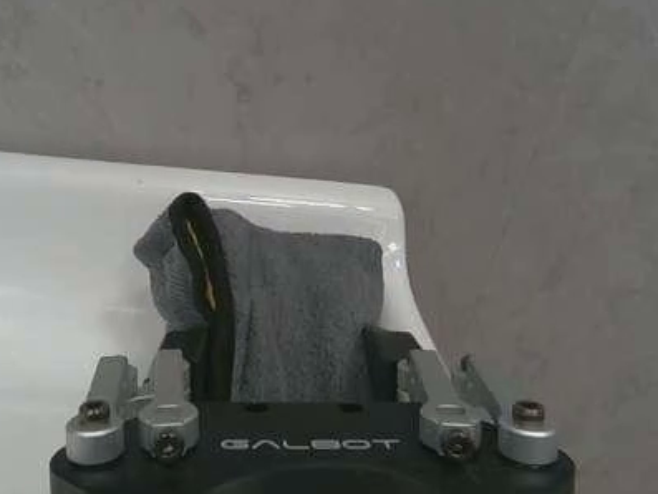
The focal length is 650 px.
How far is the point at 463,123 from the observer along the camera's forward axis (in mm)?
335

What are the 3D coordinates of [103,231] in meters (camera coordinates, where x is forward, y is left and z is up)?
(0.282, 0.101, 0.007)

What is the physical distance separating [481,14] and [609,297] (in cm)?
21.2

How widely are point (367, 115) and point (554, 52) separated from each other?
9.7 cm

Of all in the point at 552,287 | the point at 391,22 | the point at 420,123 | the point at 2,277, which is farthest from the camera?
the point at 552,287

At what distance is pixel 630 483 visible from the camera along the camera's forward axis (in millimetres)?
539

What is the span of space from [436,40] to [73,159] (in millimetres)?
180

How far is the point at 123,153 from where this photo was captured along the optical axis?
0.980 ft

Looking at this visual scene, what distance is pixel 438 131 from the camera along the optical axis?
1.097ft

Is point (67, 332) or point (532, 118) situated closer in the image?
point (67, 332)

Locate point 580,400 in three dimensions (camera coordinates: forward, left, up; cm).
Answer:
(47.4, -17.2, -10.5)

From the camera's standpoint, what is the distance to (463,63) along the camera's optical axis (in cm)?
31.6

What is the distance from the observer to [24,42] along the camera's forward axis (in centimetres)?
26.1

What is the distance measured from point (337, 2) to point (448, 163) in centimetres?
10.7

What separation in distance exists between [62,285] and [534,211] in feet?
0.839

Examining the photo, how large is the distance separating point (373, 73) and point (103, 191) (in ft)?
0.454

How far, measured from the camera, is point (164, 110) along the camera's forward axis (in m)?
0.292

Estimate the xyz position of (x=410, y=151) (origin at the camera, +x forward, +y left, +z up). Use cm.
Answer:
(33.7, -4.1, 4.9)

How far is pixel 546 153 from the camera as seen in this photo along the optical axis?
0.357 metres

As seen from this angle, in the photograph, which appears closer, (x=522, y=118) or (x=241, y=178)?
(x=241, y=178)

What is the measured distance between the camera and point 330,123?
0.317 meters

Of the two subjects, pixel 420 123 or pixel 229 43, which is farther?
pixel 420 123

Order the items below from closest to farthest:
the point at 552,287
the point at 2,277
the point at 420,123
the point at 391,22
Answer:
the point at 2,277
the point at 391,22
the point at 420,123
the point at 552,287
